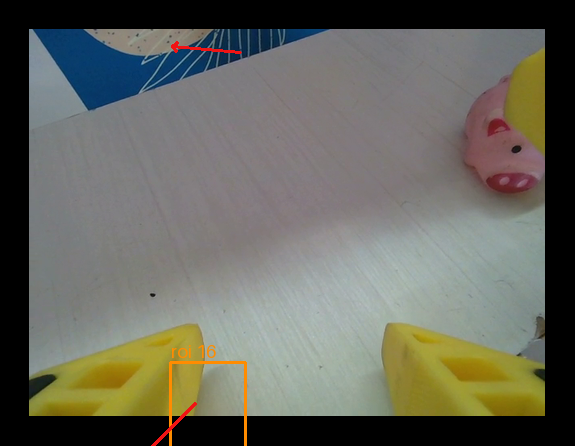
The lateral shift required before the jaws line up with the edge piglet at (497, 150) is 7.9 centimetres to the right.
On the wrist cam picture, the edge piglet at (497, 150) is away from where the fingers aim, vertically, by 4.4 centimetres up.
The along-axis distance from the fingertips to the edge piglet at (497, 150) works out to 5.3 centimetres.
